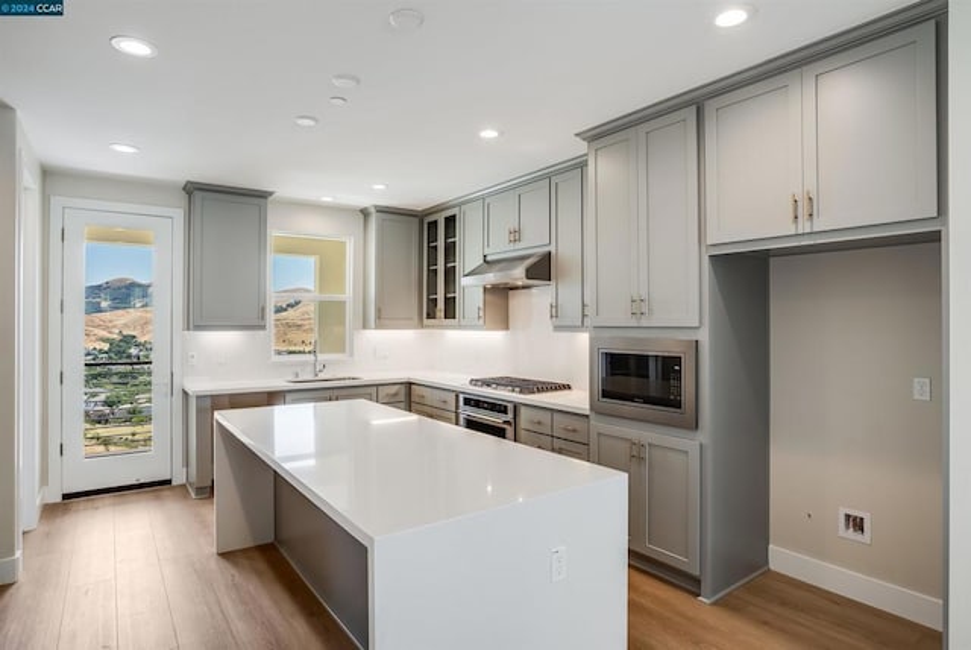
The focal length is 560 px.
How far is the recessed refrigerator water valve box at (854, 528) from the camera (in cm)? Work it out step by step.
Edges: (855, 510), (855, 540)
Actual size ≈ 15.5 cm
Size in the image = 540 − 510 = 30 px
Depth = focal length × actual size / size in the image = 560 × 15.5 / 30 = 289.3 cm
